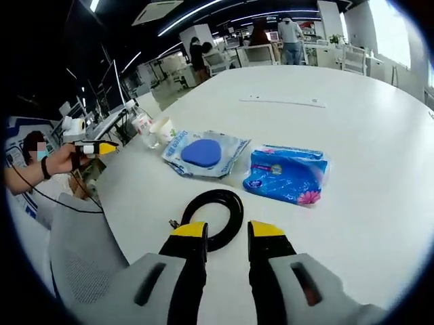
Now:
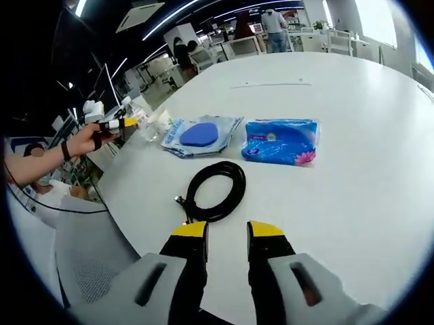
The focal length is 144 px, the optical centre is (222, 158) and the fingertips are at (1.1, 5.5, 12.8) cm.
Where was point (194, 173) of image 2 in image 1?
[192, 197]
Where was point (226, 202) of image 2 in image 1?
[222, 234]
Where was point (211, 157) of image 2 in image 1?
[211, 181]
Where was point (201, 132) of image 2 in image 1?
[203, 150]
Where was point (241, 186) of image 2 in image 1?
[238, 219]
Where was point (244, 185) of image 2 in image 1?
[241, 218]
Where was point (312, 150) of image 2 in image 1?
[318, 190]
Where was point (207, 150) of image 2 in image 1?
[207, 173]
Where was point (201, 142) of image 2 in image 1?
[202, 162]
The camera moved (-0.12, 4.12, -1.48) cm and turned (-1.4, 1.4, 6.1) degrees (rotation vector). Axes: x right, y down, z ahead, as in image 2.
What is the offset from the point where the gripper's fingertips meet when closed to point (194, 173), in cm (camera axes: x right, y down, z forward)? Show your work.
Match in image 1: (192, 197)
Lens distortion: small
Without the rotation = (192, 197) rotated by (1.4, -1.4, -6.1) degrees = (193, 197)
Parallax in y = 197 − 173 = 24 px
Pixels from centre = 197 − 158 = 39 px
Depth = (focal length × move down − pixels from centre × move ahead) / parallax = (144 × 4.12 − 39 × (-1.48)) / 24 = (593.28 − (-57.72)) / 24 = 651 / 24 = 27.1 cm
Right of the camera ≈ -5.5 cm
Down from the camera ≈ 2.9 cm
From the fingertips = (right, down, depth) − fingertips = (-5.5, 2.9, 27.1) − (1.1, 5.5, 12.8) = (-6.6, -2.6, 14.3) cm
Would closing now pinch that exact spot? no
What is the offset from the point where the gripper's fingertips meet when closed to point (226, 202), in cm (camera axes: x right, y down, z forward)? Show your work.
Match in image 1: (222, 234)
Lens distortion: too large to triangulate
Estimated depth ≈ 19.8 cm
Right of the camera ≈ 0.6 cm
Down from the camera ≈ 6.3 cm
From the fingertips = (right, down, depth) − fingertips = (0.6, 6.3, 19.8) − (1.1, 5.5, 12.8) = (-0.5, 0.8, 7.0) cm
Would closing now pinch that exact spot? no
